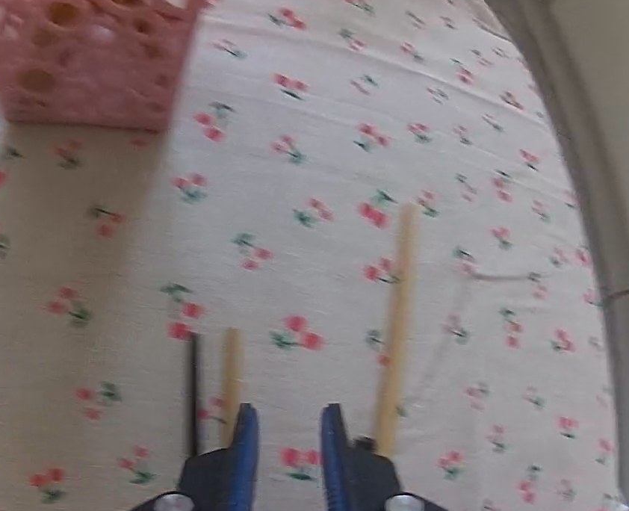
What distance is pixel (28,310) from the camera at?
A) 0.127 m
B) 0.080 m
A
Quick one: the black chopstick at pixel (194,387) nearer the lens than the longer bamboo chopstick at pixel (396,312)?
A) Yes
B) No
A
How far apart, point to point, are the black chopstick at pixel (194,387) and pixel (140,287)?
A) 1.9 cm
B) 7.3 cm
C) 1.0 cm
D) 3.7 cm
D
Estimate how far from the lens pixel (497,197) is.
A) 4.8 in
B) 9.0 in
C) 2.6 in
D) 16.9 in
B
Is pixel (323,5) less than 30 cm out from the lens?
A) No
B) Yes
B
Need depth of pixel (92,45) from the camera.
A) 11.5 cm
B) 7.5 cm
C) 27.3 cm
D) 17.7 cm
A
